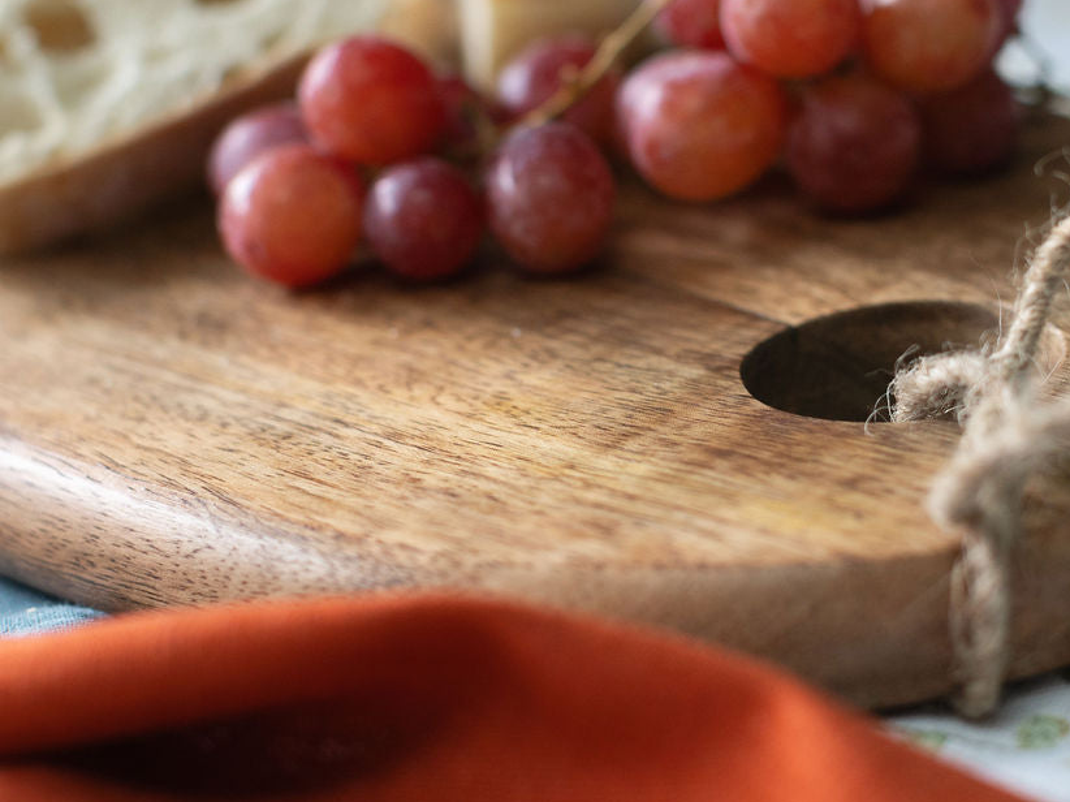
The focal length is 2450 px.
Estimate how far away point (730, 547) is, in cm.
25.8
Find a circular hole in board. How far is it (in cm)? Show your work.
Position in the image: (863, 356)
Endpoints: (742, 383), (1057, 332)
Span in pixels = sqrt((1057 - 742)^2 + (383 - 332)^2) = 319 px
True span ≈ 4.1 cm
Depth = focal length * true span / span in pixels = 2450 * 4.1 / 319 = 31.5 cm
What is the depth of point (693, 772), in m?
0.24
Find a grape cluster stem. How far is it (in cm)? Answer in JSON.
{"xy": [626, 30], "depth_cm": 34.4}
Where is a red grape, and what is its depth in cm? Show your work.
Position in the image: (700, 124)
Endpoints: (617, 110), (781, 137)
Span in pixels = sqrt((781 - 617)^2 + (137 - 110)^2) = 166 px
True span ≈ 2.3 cm
Depth = focal length * true span / span in pixels = 2450 * 2.3 / 166 = 33.9 cm
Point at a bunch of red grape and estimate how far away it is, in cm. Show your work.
Position in the image: (663, 115)
Endpoints: (223, 201), (1015, 21)
Span in pixels = sqrt((1015 - 223)^2 + (201 - 21)^2) = 812 px
True span ≈ 11.2 cm
Depth = focal length * true span / span in pixels = 2450 * 11.2 / 812 = 33.8 cm
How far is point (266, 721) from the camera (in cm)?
25.5
